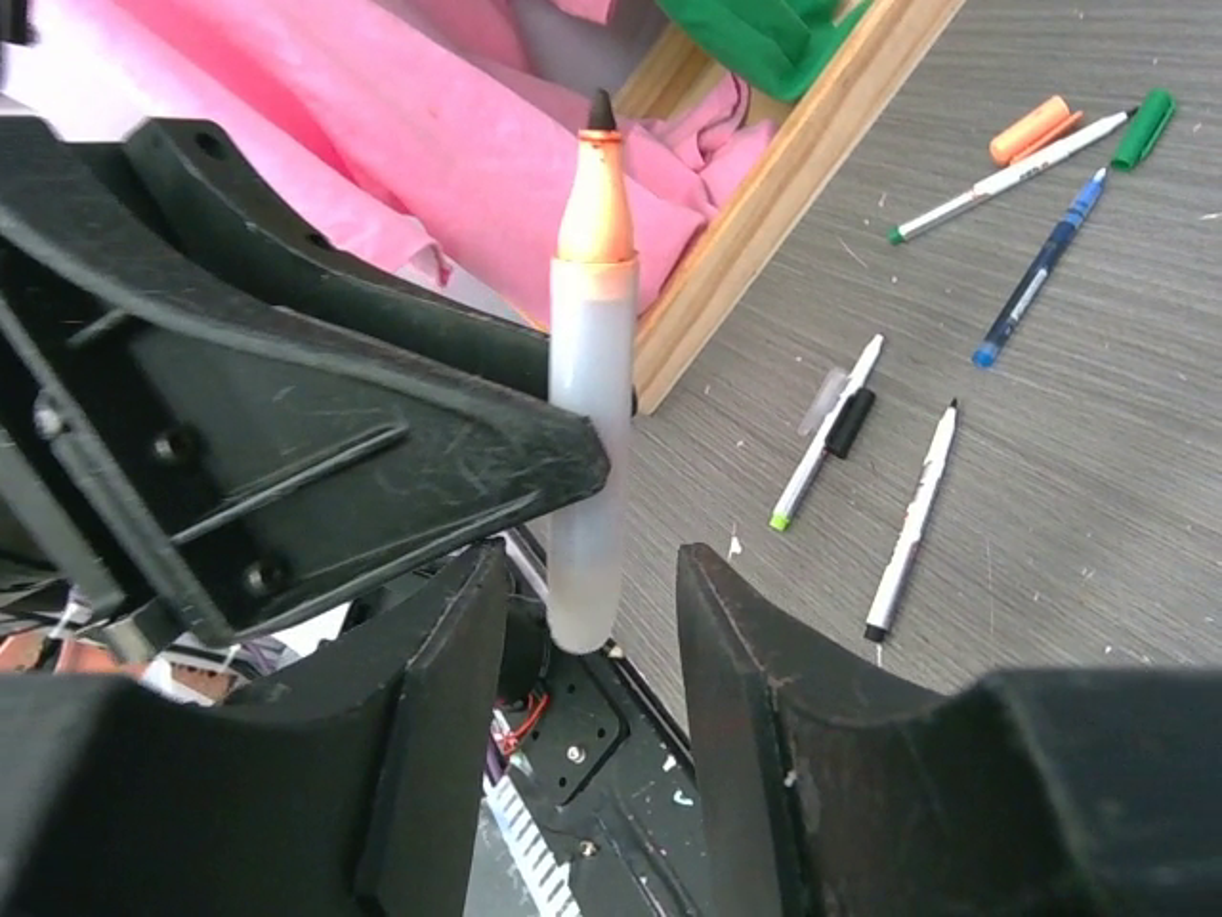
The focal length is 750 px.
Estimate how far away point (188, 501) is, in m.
0.137
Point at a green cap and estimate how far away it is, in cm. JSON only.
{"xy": [1148, 125], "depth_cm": 37.6}
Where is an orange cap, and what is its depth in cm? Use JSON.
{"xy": [1051, 123], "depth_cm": 40.4}
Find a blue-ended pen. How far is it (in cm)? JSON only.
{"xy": [1037, 276], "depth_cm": 38.5}
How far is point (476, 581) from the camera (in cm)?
11.5
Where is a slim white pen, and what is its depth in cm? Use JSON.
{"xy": [884, 606], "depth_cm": 37.2}
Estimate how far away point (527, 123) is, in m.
0.422
